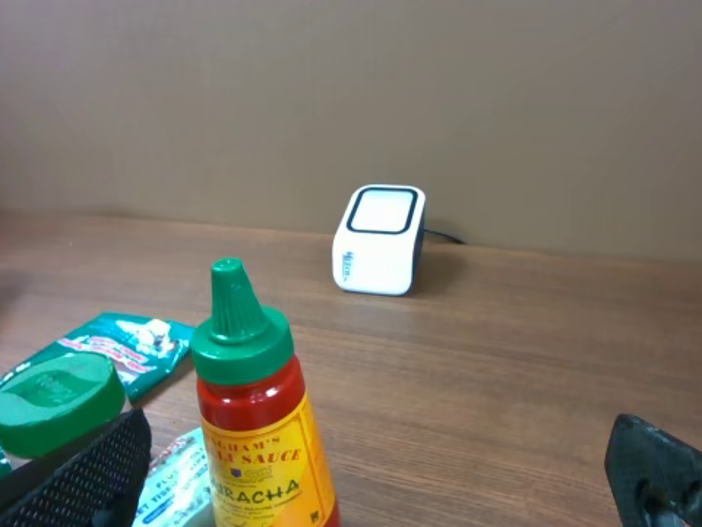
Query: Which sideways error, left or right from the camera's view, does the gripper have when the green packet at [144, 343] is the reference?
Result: Right
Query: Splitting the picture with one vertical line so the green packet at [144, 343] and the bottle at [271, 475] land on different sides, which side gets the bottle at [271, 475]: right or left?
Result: Right
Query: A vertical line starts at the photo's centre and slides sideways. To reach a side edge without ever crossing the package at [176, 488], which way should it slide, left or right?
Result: Right
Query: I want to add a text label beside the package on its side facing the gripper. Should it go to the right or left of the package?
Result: Right
